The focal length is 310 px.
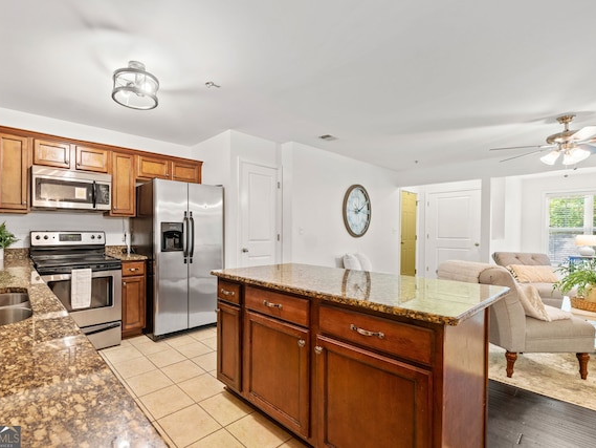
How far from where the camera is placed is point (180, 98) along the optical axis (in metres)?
2.87

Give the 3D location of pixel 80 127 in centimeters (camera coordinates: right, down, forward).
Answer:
(-251, -111, 355)

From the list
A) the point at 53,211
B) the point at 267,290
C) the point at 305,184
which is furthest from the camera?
the point at 305,184

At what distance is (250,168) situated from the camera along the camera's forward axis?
13.4 ft

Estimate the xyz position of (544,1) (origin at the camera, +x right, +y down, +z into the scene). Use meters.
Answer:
(1.31, -1.18, 1.72)

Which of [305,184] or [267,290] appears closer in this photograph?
[267,290]

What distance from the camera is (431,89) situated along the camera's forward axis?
9.07 ft

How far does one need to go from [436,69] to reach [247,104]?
166 centimetres

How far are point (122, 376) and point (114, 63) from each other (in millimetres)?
2464

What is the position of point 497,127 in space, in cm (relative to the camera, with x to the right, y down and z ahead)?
(231, -112, 374)

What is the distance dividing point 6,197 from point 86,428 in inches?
138

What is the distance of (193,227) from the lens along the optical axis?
365 centimetres

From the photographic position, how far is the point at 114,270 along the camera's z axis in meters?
3.20

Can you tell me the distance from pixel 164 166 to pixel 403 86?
2938mm

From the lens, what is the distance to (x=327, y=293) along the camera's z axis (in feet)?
5.17

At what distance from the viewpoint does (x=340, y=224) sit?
5128mm

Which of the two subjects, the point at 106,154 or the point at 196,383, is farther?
the point at 106,154

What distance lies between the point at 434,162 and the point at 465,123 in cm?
209

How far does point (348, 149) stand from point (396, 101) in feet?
5.93

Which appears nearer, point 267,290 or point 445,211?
point 267,290

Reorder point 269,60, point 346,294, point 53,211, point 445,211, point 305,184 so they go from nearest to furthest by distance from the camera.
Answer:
point 346,294, point 269,60, point 53,211, point 305,184, point 445,211

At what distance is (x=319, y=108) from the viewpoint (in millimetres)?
3174

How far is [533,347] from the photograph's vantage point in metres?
2.56
